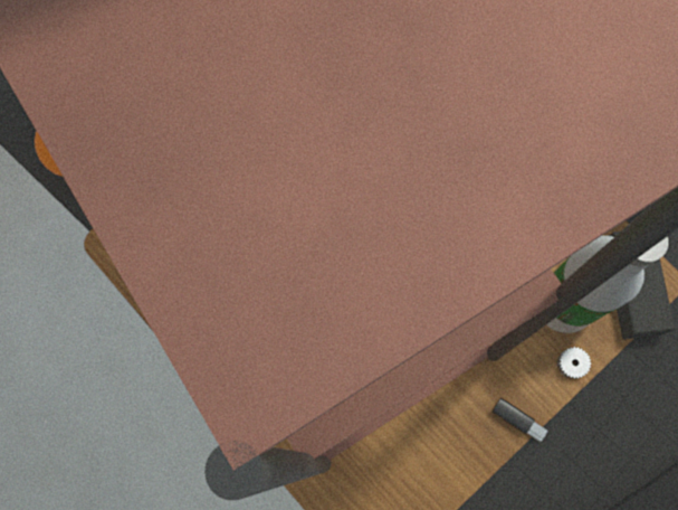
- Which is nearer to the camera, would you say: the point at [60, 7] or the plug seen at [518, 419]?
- The point at [60, 7]
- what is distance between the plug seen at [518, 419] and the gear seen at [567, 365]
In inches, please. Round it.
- 3 inches
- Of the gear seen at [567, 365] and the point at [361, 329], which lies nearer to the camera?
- The point at [361, 329]
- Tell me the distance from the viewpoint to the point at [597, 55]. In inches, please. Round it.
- 9 inches
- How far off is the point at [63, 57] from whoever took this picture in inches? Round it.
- 10 inches
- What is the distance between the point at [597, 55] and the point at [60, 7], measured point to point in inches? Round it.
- 6 inches
